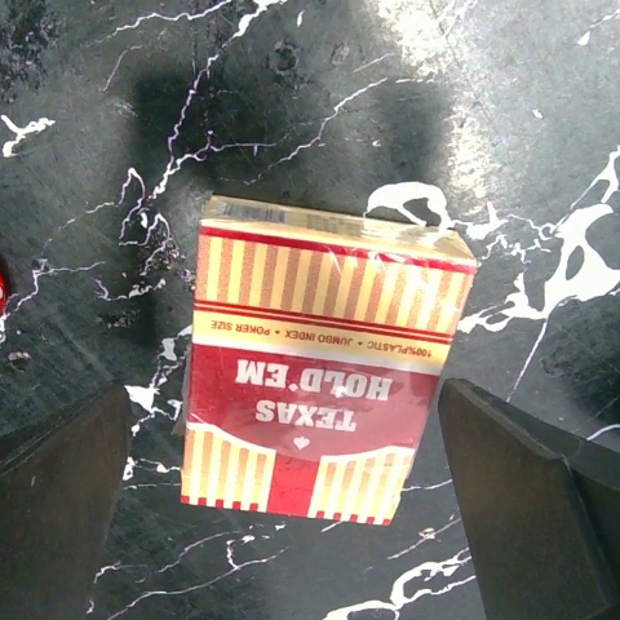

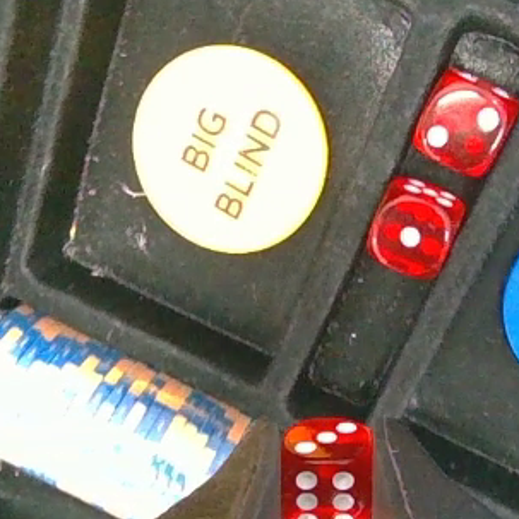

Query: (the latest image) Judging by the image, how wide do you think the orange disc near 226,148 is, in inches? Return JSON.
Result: {"result_in": 1.9}
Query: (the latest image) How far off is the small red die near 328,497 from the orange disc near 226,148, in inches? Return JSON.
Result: {"result_in": 3.4}
